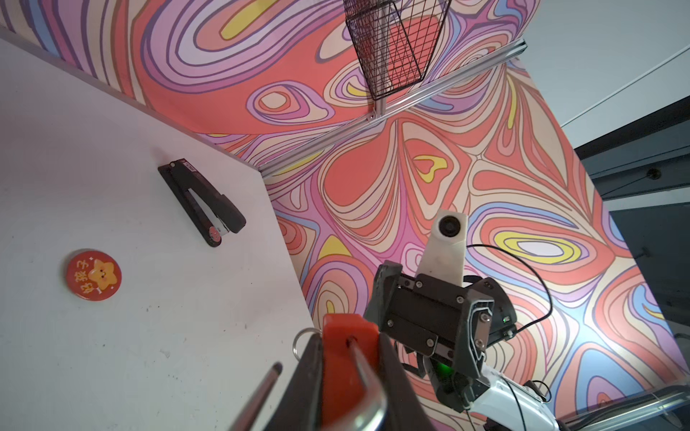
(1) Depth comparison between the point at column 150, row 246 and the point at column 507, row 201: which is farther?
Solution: The point at column 507, row 201
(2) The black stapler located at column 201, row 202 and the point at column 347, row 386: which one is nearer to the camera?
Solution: The point at column 347, row 386
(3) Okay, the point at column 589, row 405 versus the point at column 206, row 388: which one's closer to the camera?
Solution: The point at column 206, row 388
